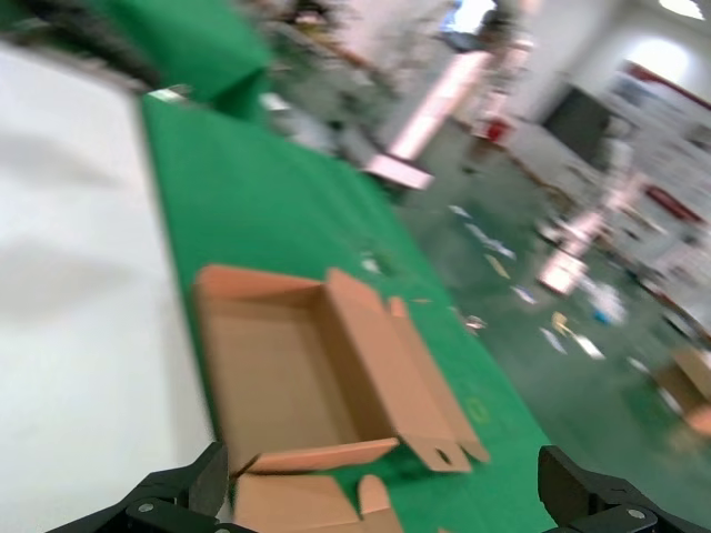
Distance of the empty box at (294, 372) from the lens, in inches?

21.3 inches.

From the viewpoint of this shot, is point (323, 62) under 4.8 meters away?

No.

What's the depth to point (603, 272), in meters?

5.745 meters.

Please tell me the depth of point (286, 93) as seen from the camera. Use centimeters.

427.6 centimeters.

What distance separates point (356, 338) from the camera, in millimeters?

575 millimeters.

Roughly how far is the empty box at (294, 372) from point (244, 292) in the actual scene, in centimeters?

12.3 centimeters.

